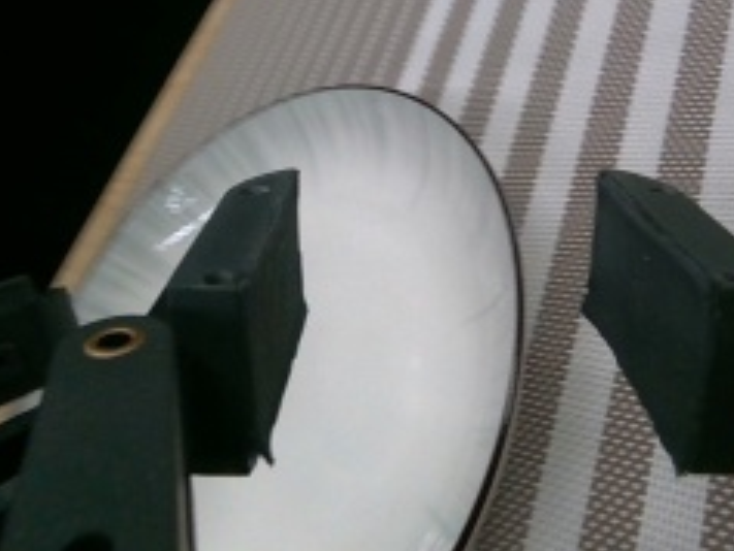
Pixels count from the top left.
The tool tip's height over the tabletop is 2.7 inches.
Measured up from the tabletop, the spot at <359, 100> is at 1.1 inches.
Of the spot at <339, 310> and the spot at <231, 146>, the spot at <339, 310> is lower.
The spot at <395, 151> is 0.6 inches above the tabletop.
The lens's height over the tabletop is 5.9 inches.
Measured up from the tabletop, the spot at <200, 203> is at 0.8 inches.
